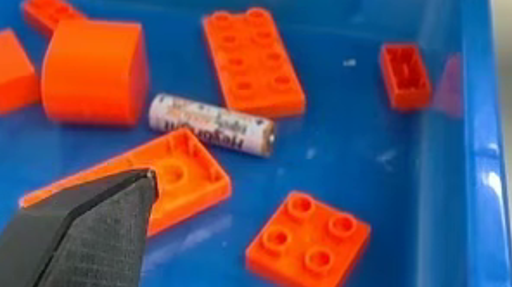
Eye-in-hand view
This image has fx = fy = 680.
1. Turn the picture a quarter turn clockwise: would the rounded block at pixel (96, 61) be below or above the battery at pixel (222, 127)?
above
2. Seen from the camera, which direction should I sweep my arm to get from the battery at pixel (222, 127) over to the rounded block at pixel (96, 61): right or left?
left
